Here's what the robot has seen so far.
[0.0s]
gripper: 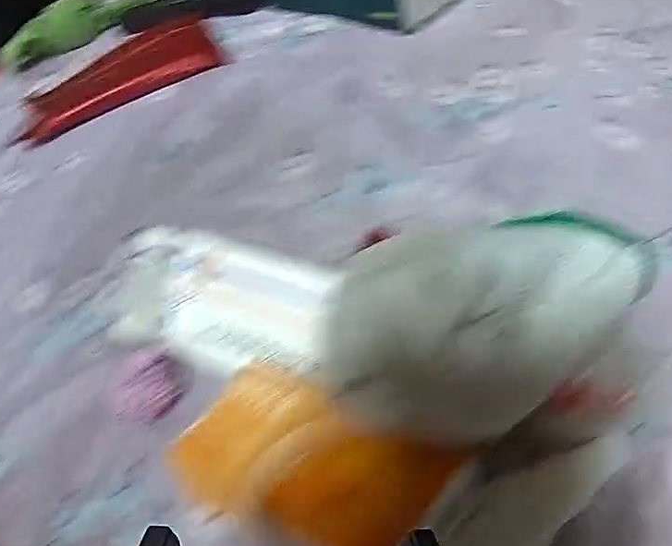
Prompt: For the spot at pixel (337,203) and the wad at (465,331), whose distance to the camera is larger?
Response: spot at pixel (337,203)

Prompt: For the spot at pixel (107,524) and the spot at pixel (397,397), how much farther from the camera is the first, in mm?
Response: 69

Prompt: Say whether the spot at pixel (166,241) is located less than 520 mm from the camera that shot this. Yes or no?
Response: yes

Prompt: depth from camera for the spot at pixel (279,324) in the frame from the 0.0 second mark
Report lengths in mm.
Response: 218

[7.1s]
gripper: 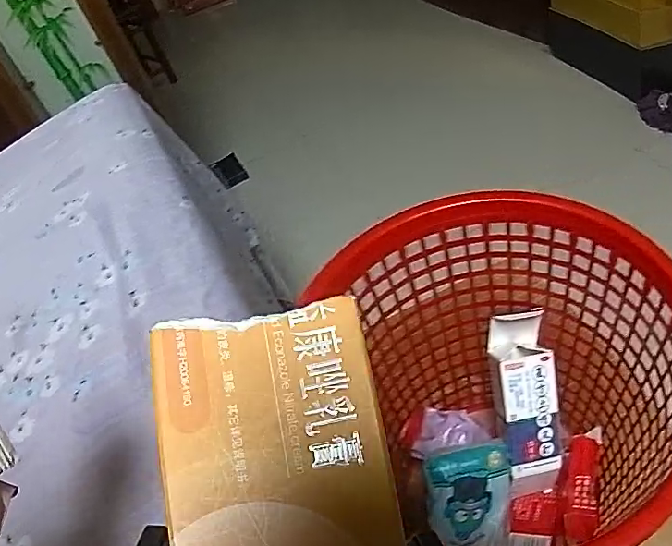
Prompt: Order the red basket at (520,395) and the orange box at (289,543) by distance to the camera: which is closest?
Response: orange box

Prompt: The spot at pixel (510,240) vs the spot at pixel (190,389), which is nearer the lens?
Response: spot at pixel (190,389)

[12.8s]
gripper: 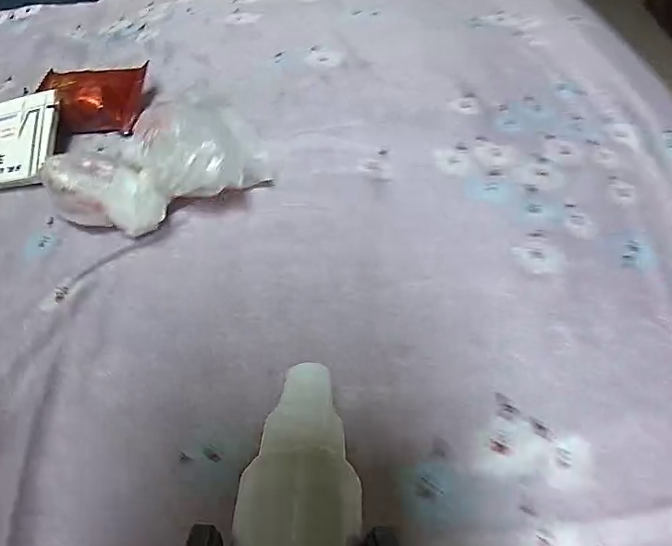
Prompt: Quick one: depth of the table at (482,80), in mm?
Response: 329

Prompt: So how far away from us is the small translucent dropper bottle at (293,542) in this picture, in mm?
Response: 103

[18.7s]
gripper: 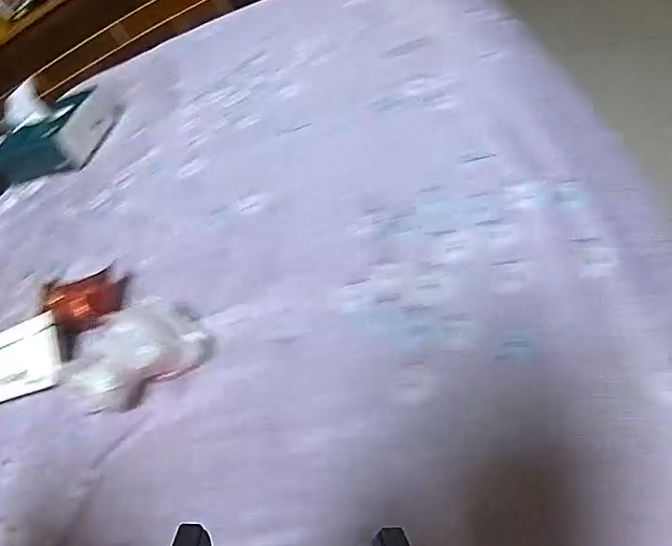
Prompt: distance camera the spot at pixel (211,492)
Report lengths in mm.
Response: 264

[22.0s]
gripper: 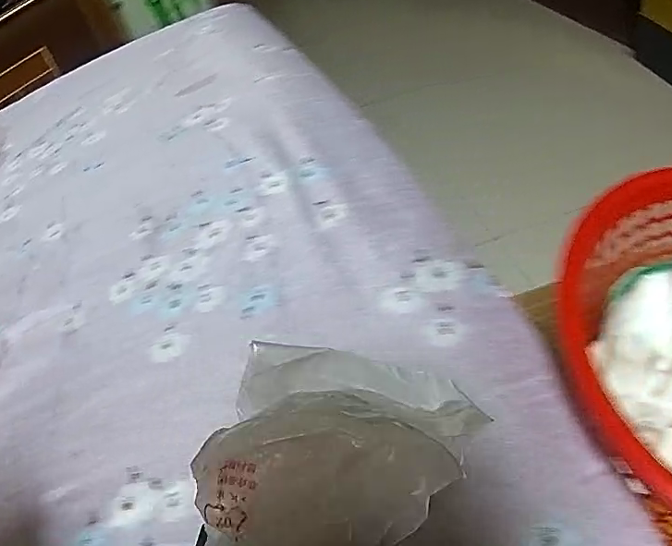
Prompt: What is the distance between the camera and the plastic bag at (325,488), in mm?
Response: 96

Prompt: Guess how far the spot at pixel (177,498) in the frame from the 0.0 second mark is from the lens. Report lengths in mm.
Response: 202

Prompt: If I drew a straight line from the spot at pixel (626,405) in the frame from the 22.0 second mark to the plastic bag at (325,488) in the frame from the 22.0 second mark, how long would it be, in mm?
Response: 195

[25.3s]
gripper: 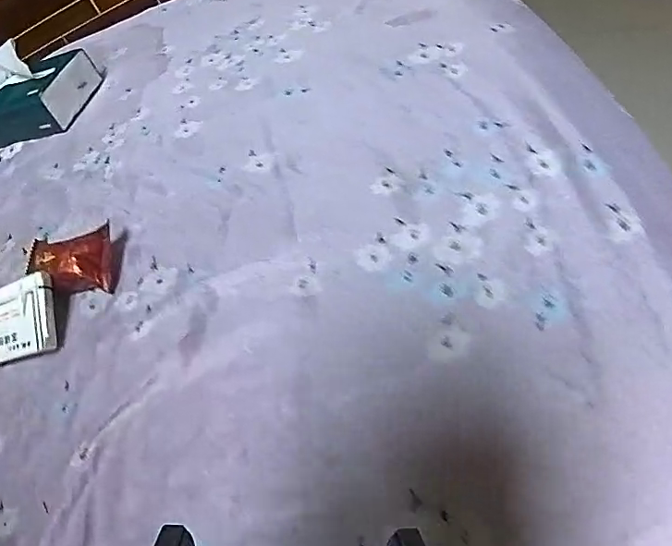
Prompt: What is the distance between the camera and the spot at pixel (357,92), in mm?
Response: 410

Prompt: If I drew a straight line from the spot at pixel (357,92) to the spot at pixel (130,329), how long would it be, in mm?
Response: 234

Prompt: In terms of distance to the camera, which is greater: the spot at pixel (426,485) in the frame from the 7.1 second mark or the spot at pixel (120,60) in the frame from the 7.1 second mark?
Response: spot at pixel (120,60) in the frame from the 7.1 second mark

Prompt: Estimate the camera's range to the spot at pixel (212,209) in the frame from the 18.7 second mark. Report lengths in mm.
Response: 414

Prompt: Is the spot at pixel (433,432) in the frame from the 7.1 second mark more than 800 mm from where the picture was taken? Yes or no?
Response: no

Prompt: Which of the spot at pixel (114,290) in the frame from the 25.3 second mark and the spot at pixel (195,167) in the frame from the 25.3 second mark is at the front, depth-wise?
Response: spot at pixel (114,290) in the frame from the 25.3 second mark

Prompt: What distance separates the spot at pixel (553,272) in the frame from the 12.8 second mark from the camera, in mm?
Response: 225

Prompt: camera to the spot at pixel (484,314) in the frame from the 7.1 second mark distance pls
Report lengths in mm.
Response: 356

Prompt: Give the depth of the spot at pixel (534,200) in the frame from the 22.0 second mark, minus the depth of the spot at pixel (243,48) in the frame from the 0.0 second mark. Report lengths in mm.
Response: 1018

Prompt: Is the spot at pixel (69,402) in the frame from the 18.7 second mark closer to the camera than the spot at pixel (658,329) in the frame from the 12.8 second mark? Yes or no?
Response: no

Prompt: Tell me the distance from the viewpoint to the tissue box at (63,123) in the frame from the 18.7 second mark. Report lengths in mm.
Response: 526

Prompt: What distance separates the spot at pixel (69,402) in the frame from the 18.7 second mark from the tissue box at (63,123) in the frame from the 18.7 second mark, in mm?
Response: 323

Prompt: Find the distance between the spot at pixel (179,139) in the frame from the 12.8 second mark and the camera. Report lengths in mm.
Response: 248

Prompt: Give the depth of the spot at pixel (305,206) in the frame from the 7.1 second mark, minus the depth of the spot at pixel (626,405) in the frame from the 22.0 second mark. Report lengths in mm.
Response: 1461

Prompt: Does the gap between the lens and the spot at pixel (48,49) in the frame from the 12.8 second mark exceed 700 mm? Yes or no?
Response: no

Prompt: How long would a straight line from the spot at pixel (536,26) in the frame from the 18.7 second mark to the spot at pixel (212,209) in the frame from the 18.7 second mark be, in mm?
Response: 1866

